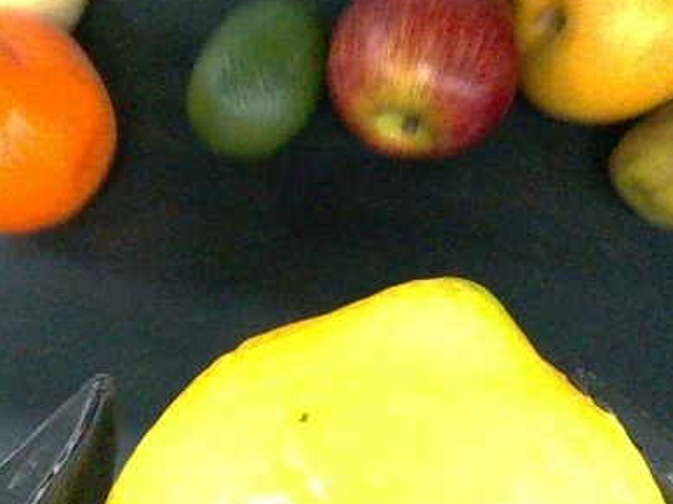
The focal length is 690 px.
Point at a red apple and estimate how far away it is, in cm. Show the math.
Pixel: (426, 53)
Opposite edges: (327, 70), (513, 43)
Size in pixels = sqrt((513 - 327)^2 + (70 - 43)^2) = 188 px
True size ≈ 7.9 cm
Depth = focal length * true size / size in pixels = 690 * 7.9 / 188 = 29.0 cm
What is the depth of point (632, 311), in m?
0.305
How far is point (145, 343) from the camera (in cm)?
32.2
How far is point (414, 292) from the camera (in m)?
0.079
